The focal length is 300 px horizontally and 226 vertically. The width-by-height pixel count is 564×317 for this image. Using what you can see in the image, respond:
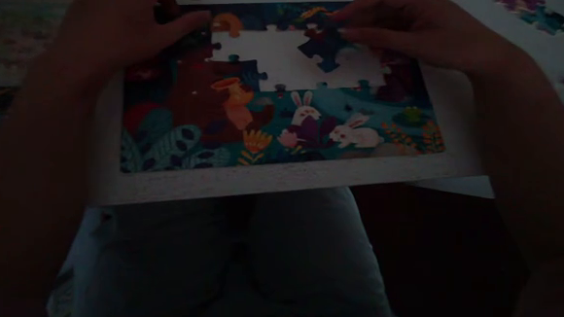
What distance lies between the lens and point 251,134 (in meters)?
0.290

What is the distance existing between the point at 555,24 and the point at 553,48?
4.1 cm

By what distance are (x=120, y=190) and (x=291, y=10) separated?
0.296 metres

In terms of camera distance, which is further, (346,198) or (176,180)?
(346,198)

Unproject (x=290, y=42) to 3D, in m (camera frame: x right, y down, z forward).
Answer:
(0.010, -0.160, 0.295)

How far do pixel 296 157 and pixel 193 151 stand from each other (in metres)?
0.097

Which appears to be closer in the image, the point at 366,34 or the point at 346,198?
the point at 366,34

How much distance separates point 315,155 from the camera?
0.302m

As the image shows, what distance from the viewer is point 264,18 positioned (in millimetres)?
290

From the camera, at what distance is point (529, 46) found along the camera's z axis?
1.107ft

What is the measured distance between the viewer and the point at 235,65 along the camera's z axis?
0.940 ft

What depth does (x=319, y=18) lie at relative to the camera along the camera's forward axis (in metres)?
0.296

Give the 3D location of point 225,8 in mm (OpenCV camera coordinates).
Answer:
(-60, -211, 282)

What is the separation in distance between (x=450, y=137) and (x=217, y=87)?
0.797 ft

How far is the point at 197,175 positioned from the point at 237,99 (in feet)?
0.329

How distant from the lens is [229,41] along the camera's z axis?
0.284 m

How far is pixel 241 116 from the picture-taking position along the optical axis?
28.7cm

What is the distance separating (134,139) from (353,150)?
0.209 metres

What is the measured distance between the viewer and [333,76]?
300 mm

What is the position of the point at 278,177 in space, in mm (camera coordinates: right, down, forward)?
(-4, 22, 300)
